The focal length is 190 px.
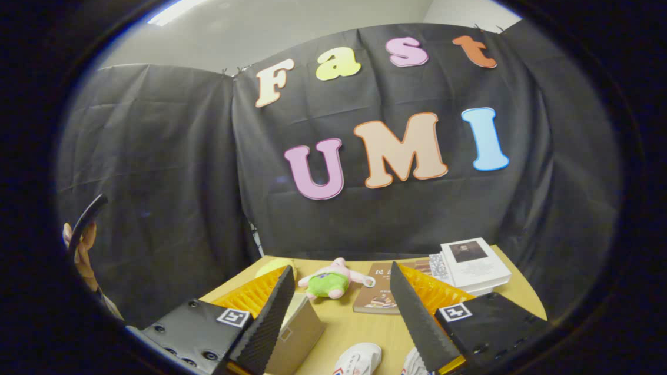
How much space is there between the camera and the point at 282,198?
1085 mm

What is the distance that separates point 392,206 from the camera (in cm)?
86.5

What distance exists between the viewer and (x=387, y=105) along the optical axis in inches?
32.96

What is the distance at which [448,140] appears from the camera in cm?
73.7

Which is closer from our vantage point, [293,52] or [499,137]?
[499,137]

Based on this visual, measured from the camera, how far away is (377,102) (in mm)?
846

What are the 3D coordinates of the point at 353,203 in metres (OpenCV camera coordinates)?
(0.097, 0.089, 0.937)

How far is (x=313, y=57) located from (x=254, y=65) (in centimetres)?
55.2

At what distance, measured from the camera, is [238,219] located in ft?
3.649

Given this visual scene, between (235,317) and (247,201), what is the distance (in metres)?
1.226

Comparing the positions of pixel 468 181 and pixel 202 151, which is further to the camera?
pixel 202 151

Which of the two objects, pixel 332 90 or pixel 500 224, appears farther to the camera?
pixel 332 90

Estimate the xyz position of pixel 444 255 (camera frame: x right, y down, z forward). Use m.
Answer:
(0.373, 0.265, 0.540)

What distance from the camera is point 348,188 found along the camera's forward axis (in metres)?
0.941

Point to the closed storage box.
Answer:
[297,338]

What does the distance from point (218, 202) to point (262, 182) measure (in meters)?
0.316

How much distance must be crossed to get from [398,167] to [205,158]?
1.051 metres

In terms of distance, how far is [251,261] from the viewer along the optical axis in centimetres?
111.4
